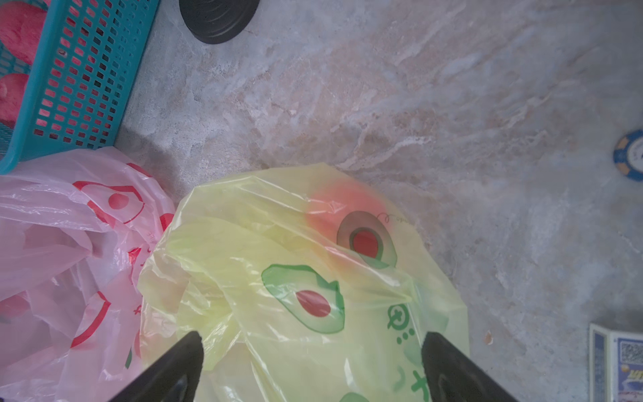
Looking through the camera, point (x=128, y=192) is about 27.6 cm away.
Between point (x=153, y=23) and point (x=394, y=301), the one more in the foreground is point (x=394, y=301).
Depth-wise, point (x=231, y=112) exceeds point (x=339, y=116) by 4.1 cm.
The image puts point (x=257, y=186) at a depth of 18.6 cm.
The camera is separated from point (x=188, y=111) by 31.4 cm.
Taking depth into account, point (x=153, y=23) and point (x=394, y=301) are 47.6 cm apart.
